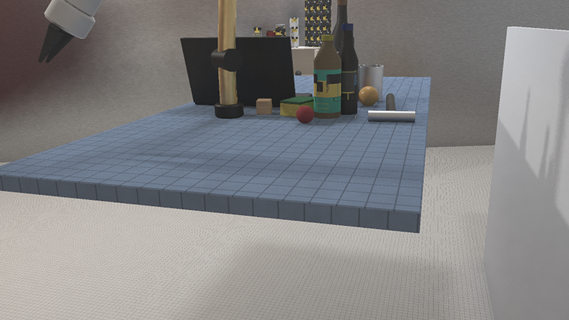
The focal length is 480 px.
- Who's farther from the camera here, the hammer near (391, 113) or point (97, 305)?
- Point (97, 305)
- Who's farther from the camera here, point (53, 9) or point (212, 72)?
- Point (212, 72)
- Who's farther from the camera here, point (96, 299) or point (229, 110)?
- Point (96, 299)
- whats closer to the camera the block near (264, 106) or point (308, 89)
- The block near (264, 106)
